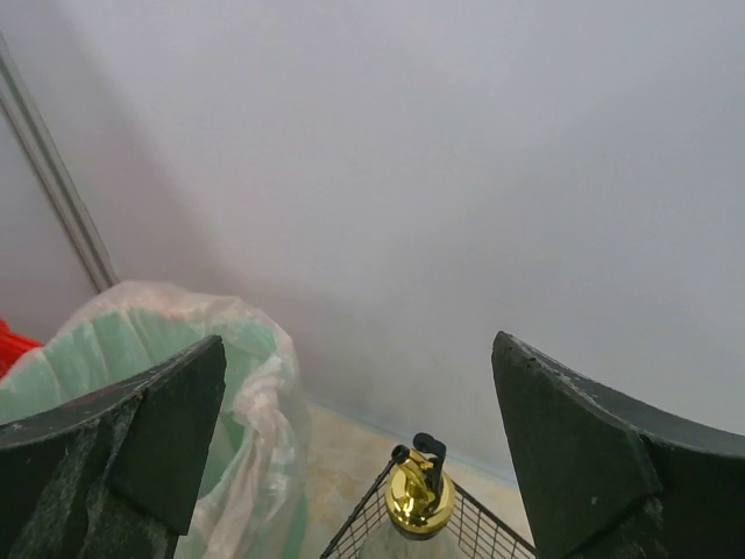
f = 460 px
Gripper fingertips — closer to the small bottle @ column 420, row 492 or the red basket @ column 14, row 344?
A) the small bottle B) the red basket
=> A
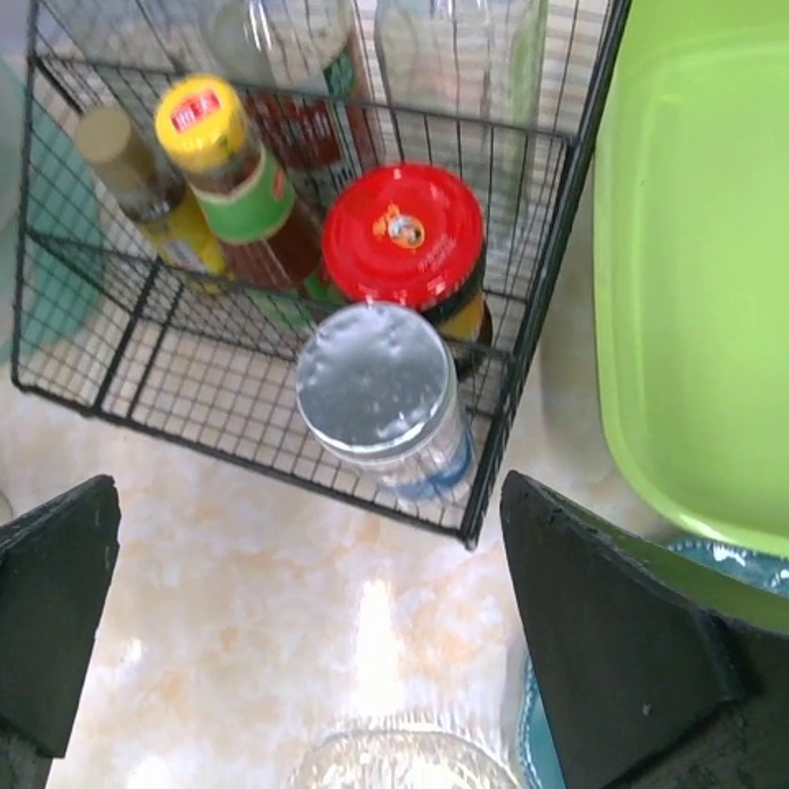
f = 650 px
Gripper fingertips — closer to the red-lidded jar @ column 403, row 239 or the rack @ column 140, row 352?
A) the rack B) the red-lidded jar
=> B
